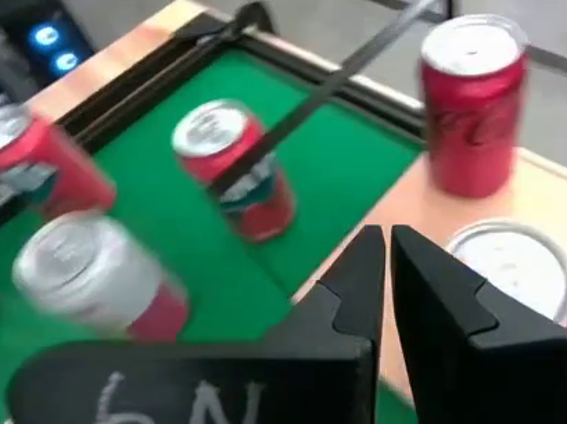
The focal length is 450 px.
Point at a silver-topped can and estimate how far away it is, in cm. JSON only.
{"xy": [93, 279], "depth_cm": 27.8}
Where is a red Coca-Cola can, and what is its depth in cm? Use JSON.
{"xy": [474, 58], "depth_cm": 25.5}
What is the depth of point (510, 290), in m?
0.173
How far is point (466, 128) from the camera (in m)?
0.273
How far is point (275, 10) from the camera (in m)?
2.112
